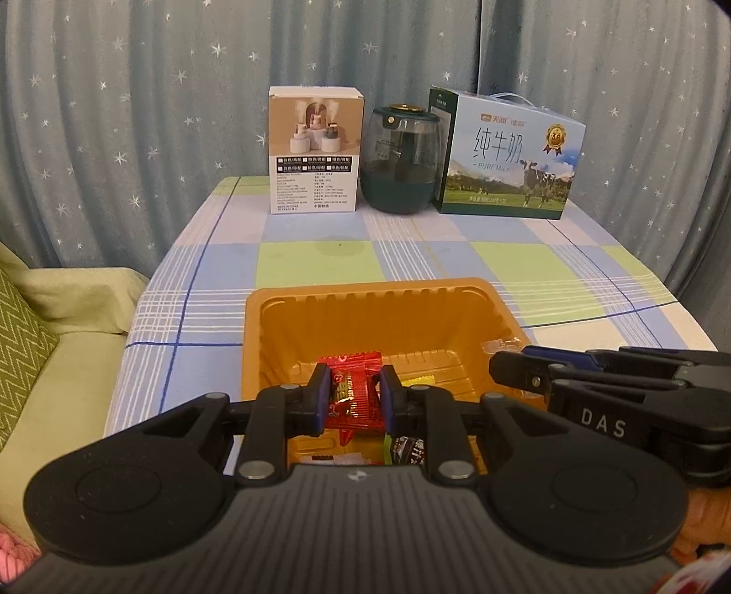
width of the dark green jar: 119 millimetres
the orange tray observed depth: 304 millimetres
the blue milk carton box distance to camera: 506 millimetres
the dark green jar depth value: 475 millimetres
